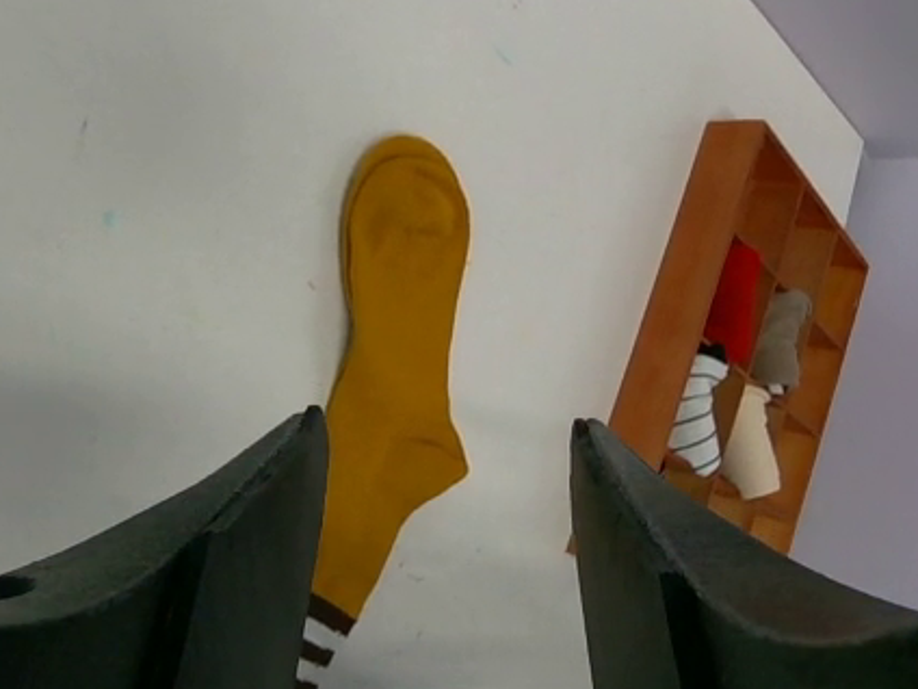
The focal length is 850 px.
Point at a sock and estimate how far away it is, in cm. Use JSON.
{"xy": [696, 434], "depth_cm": 61.0}
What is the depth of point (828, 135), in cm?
81.1
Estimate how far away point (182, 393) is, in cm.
37.8
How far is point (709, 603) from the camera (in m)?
0.069
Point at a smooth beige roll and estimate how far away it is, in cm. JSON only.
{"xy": [750, 456], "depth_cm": 66.0}
